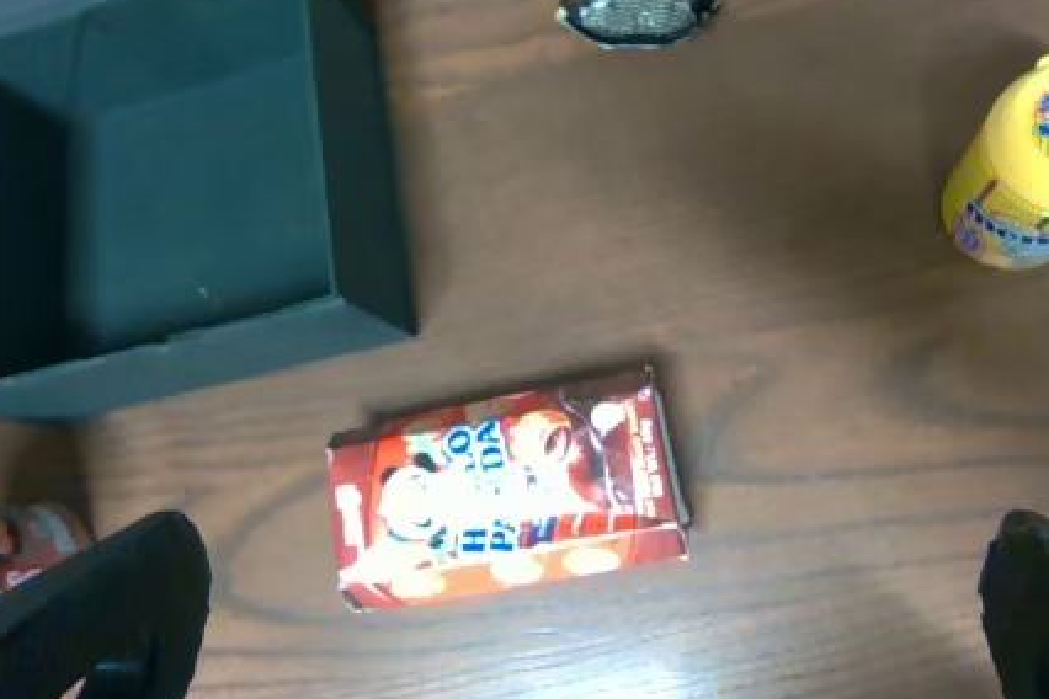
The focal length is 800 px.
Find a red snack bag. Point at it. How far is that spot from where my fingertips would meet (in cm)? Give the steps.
Where the fingertips would meet: pixel (589, 577), depth ≈ 9.5 cm
Red snack bag: pixel (503, 493), depth ≈ 31.9 cm
Ahead = object depth - fingertip depth = 31.9 - 9.5 = 22.4 cm
Right of the fingertips ≈ -3.5 cm
Down from the fingertips ≈ 4.9 cm
Total distance = √(ahead² + right² + down²) = √(22.4² + (-3.5)² + 4.9²) = 23.2 cm
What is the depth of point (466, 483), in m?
0.32
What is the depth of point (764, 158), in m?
0.39
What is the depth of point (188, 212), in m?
0.43
